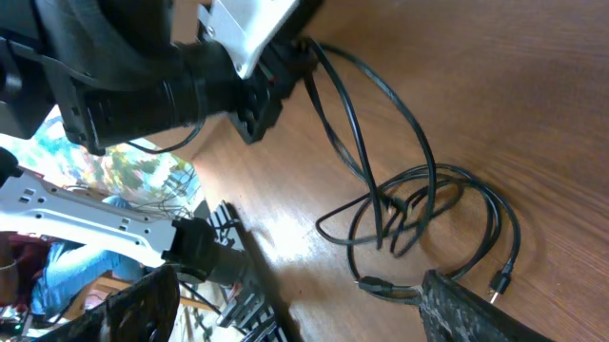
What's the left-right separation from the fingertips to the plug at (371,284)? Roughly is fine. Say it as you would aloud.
Right by eighty-seven millimetres.
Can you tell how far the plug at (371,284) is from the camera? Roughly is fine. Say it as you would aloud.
Three hundred ninety-two millimetres.
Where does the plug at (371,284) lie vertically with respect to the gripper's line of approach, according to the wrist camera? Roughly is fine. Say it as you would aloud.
Down by two hundred twenty-four millimetres.
